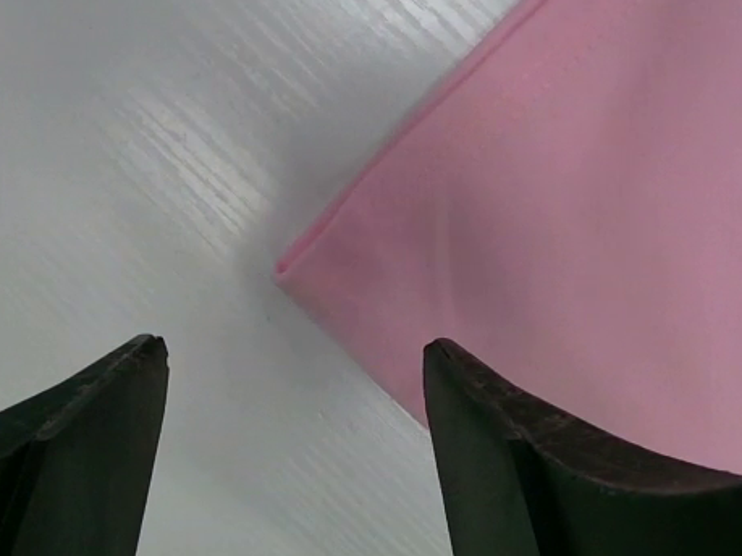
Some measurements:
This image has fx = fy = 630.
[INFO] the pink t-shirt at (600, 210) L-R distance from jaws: 8.1 centimetres right
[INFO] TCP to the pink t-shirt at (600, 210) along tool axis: 3.9 centimetres
